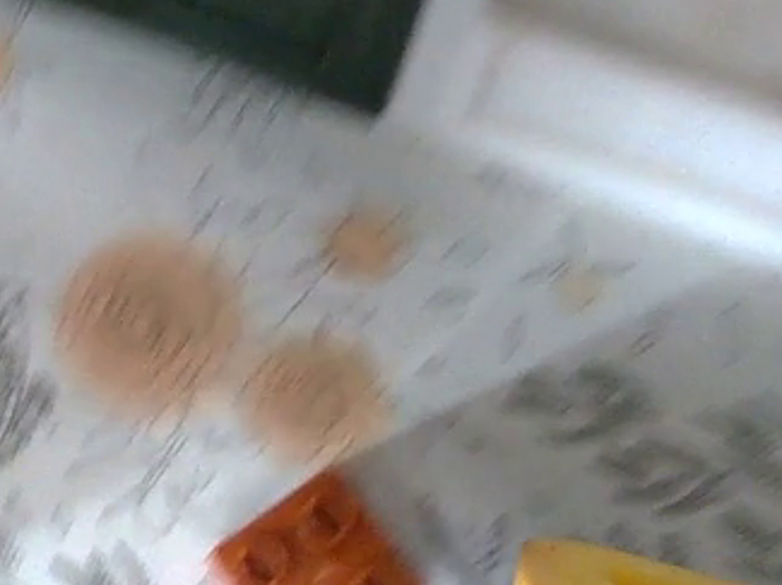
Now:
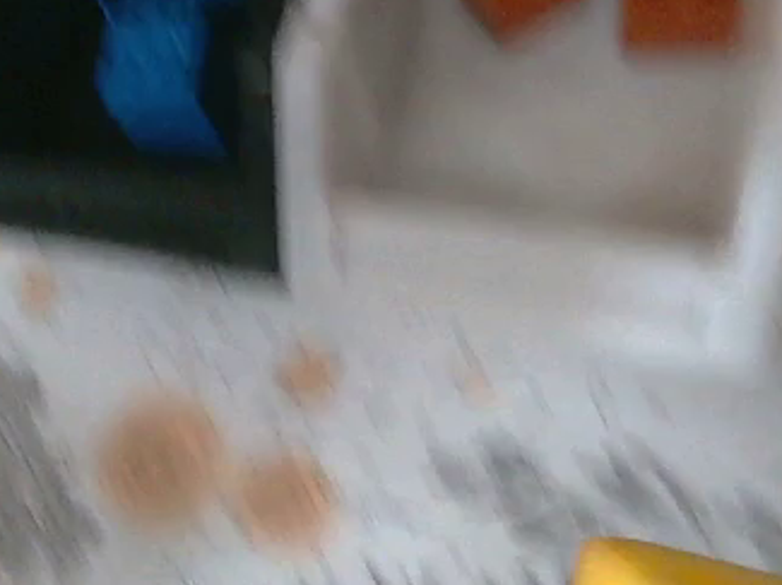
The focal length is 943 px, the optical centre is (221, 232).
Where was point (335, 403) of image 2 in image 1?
[395, 283]
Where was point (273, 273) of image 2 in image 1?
[372, 99]
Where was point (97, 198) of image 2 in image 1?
out of view
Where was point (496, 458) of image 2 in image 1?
[595, 384]
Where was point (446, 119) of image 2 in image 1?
out of view
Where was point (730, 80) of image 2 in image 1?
out of view
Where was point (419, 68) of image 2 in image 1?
out of view
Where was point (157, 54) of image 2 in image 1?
out of view
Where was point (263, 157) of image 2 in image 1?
out of view
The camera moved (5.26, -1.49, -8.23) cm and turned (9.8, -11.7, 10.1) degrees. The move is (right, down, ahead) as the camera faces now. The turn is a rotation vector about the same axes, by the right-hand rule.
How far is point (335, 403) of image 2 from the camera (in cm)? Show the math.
Match in image 1: (395, 283)
Lens distortion: small
Without the rotation = (395, 283) rotated by (-9.8, 11.7, -10.1) degrees = (633, 404)
Disparity in x = 633 - 335 = 298 px
Pixels from centre = 633 - 221 = 412 px
Depth = (focal length · move right - pixels from centre · move ahead) / disparity = (943 · 5.26 - 412 · (-8.23)) / 298 = (4960.18 - (-3390.76)) / 298 = 8350.94 / 298 = 28.0 cm
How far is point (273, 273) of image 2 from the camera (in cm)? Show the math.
Match in image 1: (372, 99)
Lens distortion: small
Without the rotation = (372, 99) rotated by (-9.8, 11.7, -10.1) degrees = (562, 215)
Disparity in x = 562 - 273 = 289 px
Pixels from centre = 562 - 221 = 341 px
Depth = (focal length · move right - pixels from centre · move ahead) / disparity = (943 · 5.26 - 341 · (-8.23)) / 289 = (4960.18 - (-2806.43)) / 289 = 7766.61 / 289 = 26.9 cm
